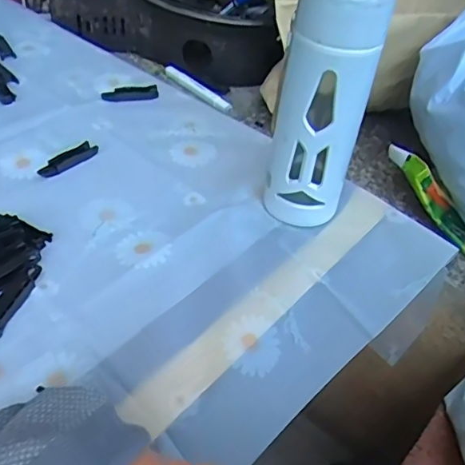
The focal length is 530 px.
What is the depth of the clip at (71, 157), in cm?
53.5
